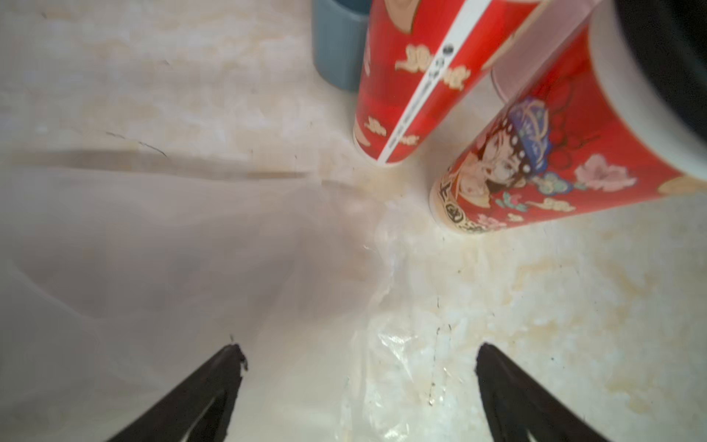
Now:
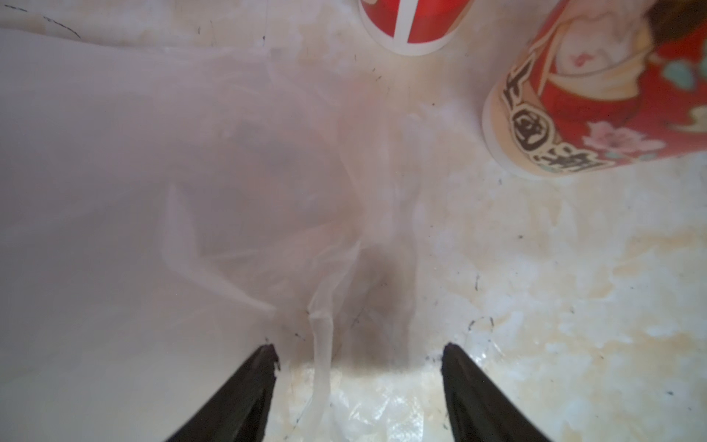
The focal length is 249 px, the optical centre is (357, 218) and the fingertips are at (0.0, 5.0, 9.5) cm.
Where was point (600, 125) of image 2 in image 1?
[482, 215]
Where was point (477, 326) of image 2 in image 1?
[442, 331]
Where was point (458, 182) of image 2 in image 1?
[420, 241]
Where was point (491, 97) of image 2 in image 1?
[433, 191]
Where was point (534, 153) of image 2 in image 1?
[458, 224]
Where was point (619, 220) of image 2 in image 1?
[509, 257]
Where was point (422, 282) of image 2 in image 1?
[406, 306]
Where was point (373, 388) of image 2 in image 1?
[382, 383]
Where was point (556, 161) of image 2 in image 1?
[469, 229]
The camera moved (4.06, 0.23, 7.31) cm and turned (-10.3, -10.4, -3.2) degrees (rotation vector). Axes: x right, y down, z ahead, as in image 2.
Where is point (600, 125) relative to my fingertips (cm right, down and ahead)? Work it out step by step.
Same point in image 1: (482, 215)
Lens distortion: small, but non-square pixels can throw off triangulation
Estimated depth ≈ 8.0 cm
Right of the camera ≈ 7.8 cm
Down from the camera ≈ -2.8 cm
From the fingertips = (right, down, depth) - fingertips = (7.8, -2.8, 8.0) - (0.0, 5.0, 9.5) = (7.8, -7.8, -1.5) cm
Between the fingers? no
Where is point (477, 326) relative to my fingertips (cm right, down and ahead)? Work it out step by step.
Same point in image 1: (442, 331)
Lens distortion: small, but non-square pixels can throw off triangulation
Estimated depth ≈ 13.0 cm
Right of the camera ≈ 6.3 cm
Down from the camera ≈ 5.3 cm
From the fingertips = (right, down, depth) - fingertips = (6.3, 5.3, 13.0) - (0.0, 5.0, 9.5) = (6.3, 0.3, 3.5) cm
Between the fingers? no
